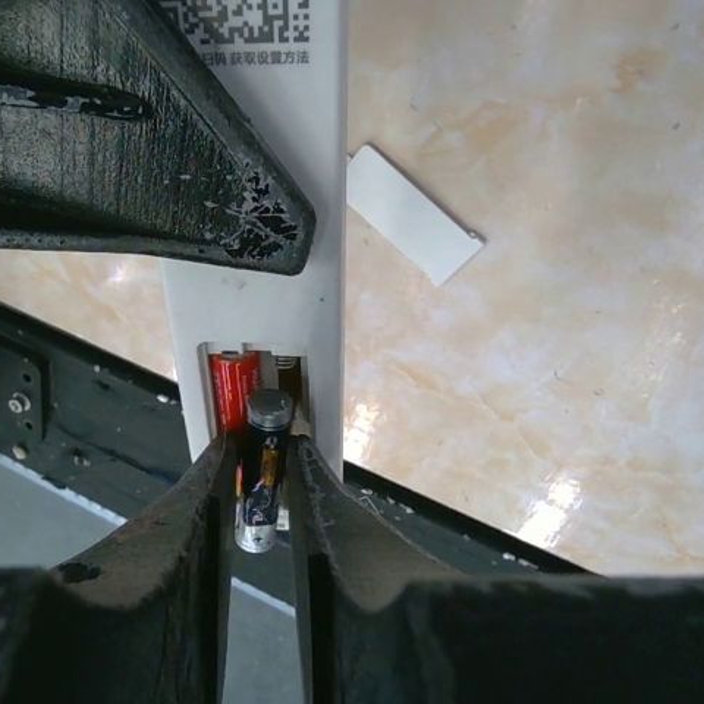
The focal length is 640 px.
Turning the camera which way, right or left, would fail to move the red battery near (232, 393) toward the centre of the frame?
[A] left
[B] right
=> B
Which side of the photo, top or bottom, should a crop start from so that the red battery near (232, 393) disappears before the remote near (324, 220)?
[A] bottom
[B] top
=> A
